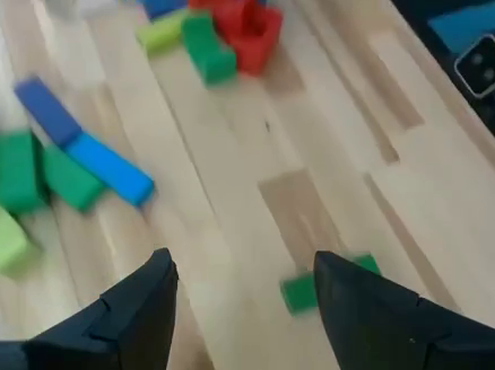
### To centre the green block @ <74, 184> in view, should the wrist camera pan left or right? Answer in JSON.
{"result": "left"}

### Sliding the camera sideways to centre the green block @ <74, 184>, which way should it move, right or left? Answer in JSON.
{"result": "left"}

